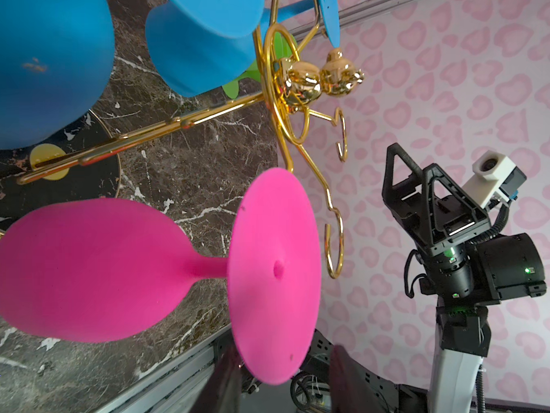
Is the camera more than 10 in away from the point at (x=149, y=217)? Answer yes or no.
No.
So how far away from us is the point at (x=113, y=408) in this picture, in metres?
~0.354 m.
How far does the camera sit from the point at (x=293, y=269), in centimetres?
~12.4 cm.
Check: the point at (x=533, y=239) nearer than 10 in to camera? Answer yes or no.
No.
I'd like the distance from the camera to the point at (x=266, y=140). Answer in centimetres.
~78.2 cm.
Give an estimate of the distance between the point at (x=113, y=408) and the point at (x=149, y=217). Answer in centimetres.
~34.3 cm.
